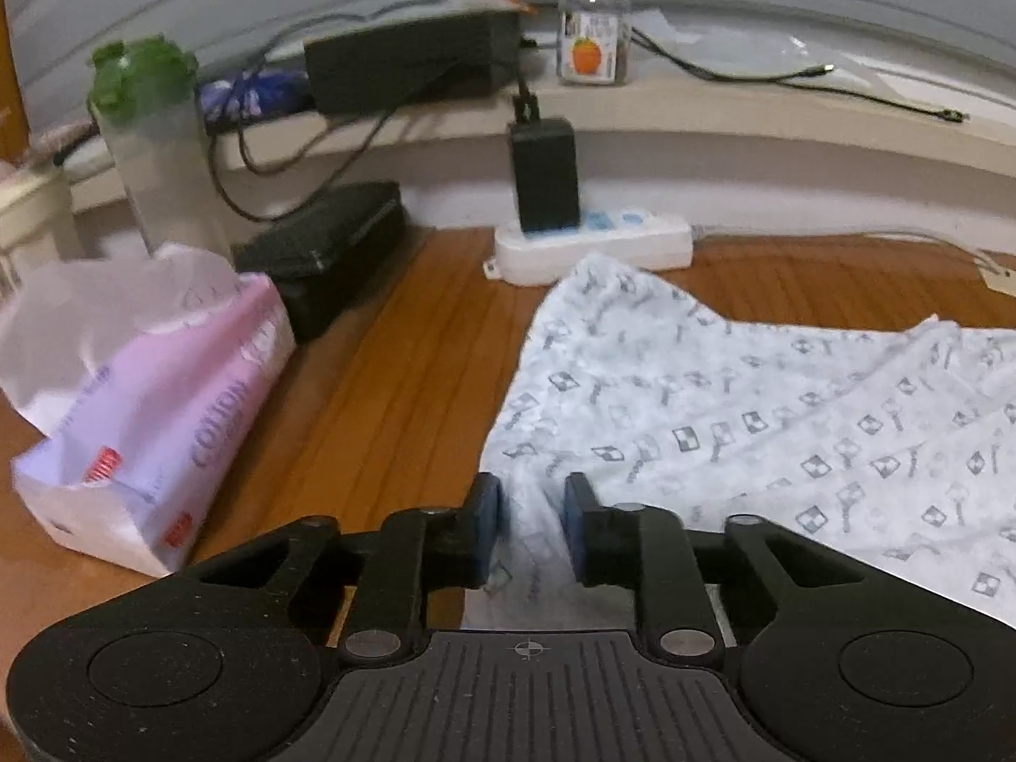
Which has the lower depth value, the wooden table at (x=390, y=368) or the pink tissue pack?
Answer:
pink tissue pack
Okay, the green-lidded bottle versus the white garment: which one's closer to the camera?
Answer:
white garment
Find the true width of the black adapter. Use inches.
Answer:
1.5
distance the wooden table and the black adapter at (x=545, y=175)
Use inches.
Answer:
5.7
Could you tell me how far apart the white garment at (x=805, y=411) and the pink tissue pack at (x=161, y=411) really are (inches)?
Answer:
10.1
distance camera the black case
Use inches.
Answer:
11.3
